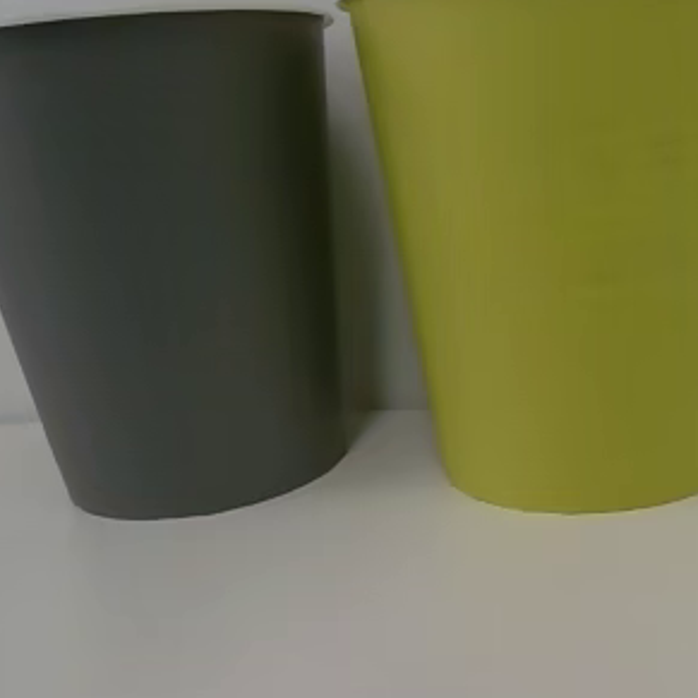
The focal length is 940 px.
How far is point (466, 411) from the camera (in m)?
0.446
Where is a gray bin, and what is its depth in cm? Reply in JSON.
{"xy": [154, 243], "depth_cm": 41.9}
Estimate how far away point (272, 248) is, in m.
0.449
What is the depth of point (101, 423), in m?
0.459
